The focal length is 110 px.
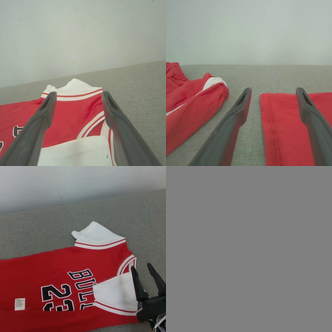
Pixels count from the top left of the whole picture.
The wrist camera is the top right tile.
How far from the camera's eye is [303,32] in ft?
1.406

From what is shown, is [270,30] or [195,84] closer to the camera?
[195,84]

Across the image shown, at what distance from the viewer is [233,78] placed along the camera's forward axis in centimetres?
27.4

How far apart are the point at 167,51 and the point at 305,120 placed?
1.831ft

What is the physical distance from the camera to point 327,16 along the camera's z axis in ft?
1.274

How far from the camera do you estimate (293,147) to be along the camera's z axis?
135 mm

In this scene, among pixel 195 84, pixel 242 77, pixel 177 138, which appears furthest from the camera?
pixel 242 77

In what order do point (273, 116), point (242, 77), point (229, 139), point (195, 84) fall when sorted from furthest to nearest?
1. point (242, 77)
2. point (195, 84)
3. point (273, 116)
4. point (229, 139)

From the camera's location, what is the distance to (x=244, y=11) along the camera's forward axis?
39.8 cm

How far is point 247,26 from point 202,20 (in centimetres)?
15.5

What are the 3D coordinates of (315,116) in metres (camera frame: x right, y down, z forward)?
(0.043, 0.022, 0.066)

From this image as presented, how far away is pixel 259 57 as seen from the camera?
1.626 ft

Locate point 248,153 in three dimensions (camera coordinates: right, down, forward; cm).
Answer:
(-0.1, 8.6, 14.1)

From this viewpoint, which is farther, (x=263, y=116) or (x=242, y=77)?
(x=242, y=77)

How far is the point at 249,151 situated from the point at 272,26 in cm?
42.2

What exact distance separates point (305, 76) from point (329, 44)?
0.331 metres

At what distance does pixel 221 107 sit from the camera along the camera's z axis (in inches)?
7.89

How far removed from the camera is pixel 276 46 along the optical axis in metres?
0.465

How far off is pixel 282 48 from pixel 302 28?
0.375ft

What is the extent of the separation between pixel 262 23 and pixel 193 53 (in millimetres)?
294

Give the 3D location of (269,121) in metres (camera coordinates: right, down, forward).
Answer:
(0.030, 0.058, 0.167)

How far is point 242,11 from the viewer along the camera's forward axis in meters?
0.397
